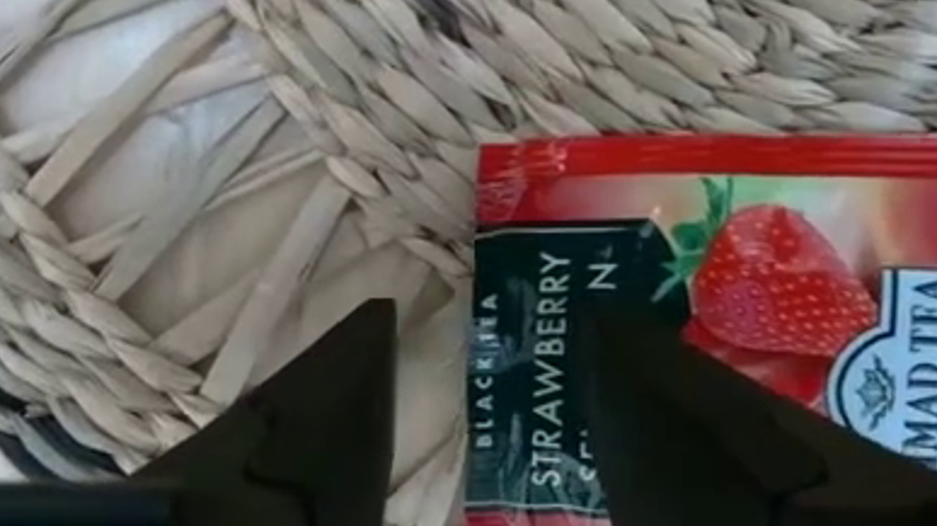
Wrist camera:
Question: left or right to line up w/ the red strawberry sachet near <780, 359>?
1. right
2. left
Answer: 1. right

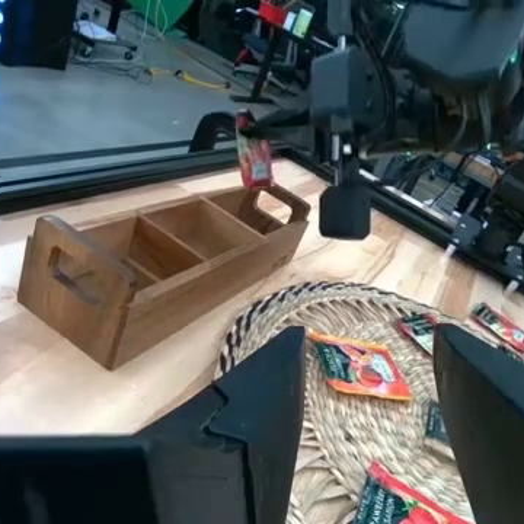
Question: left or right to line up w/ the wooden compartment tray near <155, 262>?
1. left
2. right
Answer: 1. left

